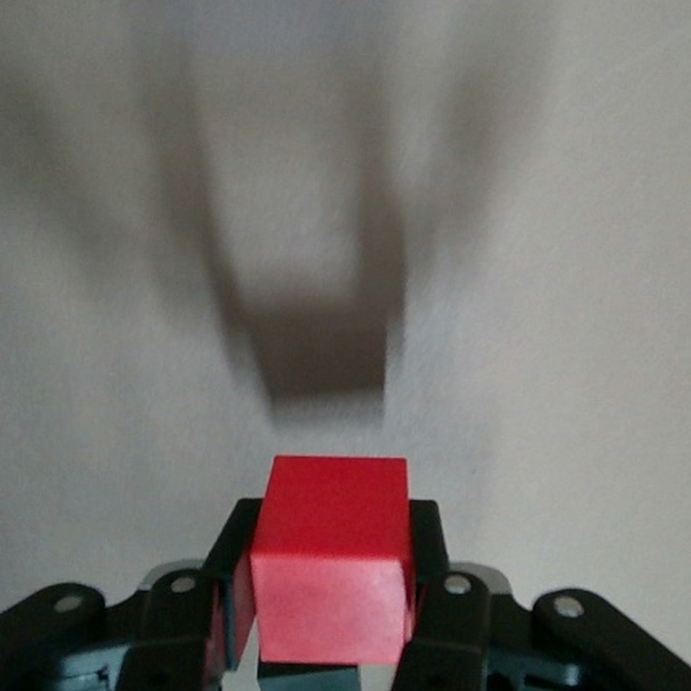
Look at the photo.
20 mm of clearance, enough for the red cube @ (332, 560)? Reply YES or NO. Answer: NO.
